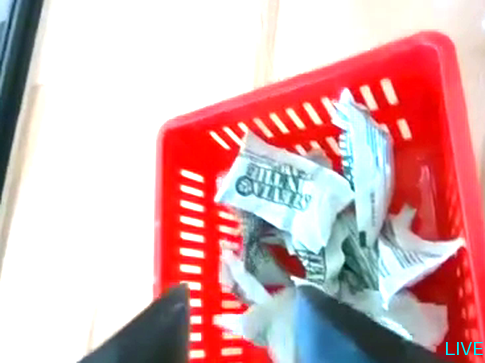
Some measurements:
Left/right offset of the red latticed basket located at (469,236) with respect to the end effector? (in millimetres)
right by 60 mm

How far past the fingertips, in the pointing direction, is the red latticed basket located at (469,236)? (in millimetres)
9 mm

